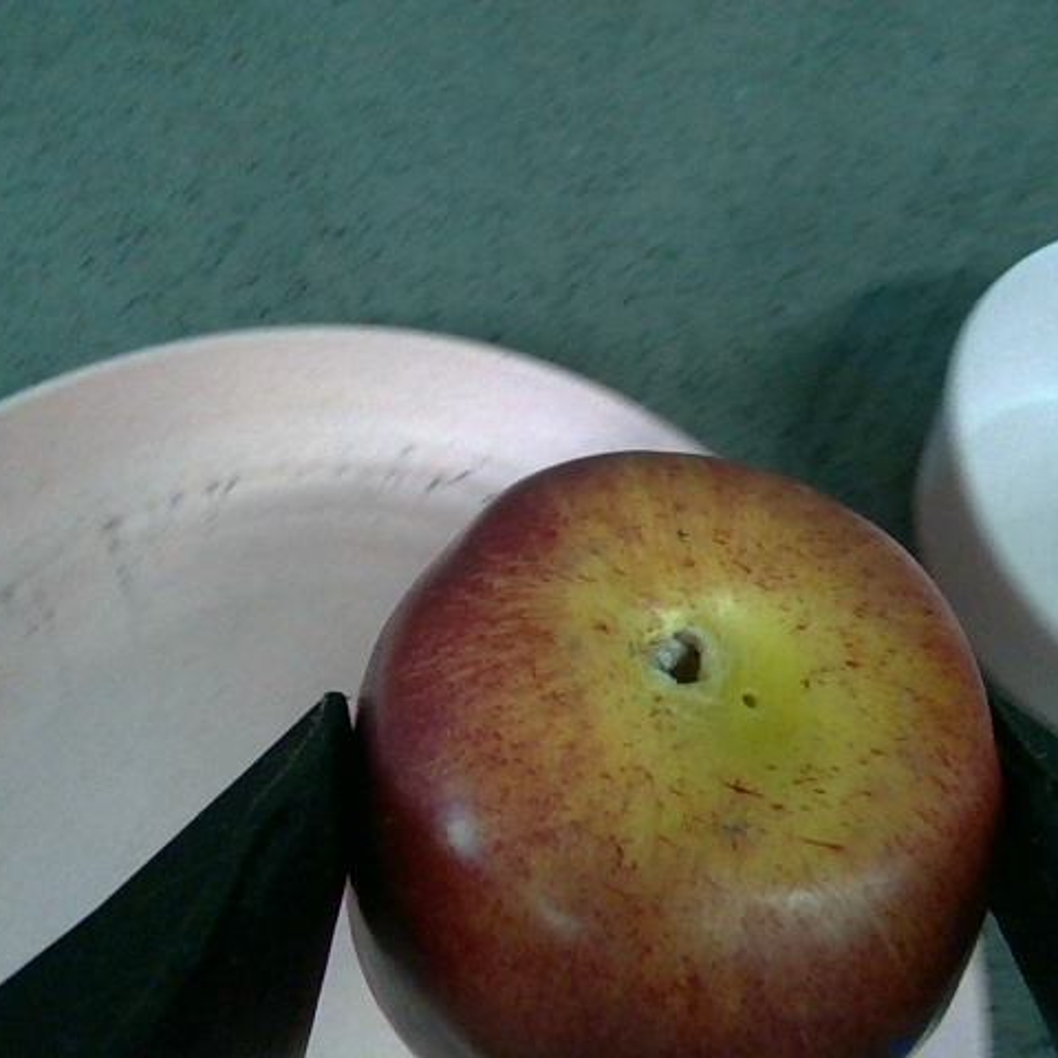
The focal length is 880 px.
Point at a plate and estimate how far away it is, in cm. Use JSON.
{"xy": [126, 567], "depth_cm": 18.2}
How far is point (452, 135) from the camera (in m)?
0.254
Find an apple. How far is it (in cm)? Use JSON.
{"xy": [682, 776], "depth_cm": 7.7}
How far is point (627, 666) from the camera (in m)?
0.082
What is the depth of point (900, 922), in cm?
7.4
